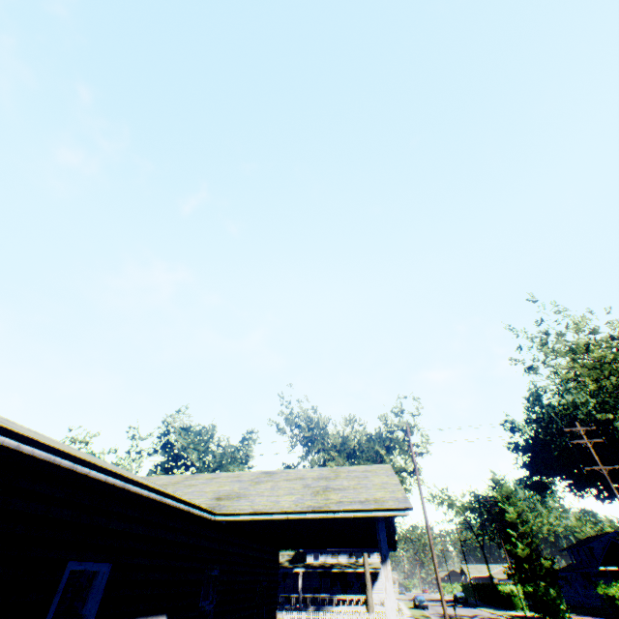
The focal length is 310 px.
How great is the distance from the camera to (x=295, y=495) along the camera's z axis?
8.13 metres

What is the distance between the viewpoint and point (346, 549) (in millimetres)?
14977

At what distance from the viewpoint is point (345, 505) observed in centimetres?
690

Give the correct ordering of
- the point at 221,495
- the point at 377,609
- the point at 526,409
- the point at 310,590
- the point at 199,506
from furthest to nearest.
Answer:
the point at 526,409 → the point at 310,590 → the point at 377,609 → the point at 221,495 → the point at 199,506

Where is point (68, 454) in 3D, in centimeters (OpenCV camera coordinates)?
(-287, 172, 368)

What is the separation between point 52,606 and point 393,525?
42.2ft

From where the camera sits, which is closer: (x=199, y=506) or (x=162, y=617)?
(x=199, y=506)

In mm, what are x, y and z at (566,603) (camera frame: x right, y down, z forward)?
(47188, 53942, 56875)

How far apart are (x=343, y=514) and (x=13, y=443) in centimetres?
595

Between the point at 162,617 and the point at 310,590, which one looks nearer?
the point at 162,617

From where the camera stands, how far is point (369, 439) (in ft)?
124

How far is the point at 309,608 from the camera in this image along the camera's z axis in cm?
3631

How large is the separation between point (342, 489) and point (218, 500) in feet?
11.0

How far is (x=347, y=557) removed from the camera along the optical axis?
4253 cm

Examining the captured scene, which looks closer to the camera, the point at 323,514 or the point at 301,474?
the point at 323,514

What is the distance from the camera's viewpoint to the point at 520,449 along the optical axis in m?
70.0

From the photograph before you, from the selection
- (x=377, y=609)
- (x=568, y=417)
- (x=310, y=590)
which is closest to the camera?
(x=377, y=609)

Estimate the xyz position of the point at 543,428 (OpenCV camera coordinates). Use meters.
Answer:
(47.85, 24.47, 63.41)

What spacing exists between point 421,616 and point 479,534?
123 feet

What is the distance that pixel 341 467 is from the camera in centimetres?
1225

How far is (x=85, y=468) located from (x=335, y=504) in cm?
520

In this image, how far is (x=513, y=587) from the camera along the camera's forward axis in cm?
4416

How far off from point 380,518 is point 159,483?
8.86 m
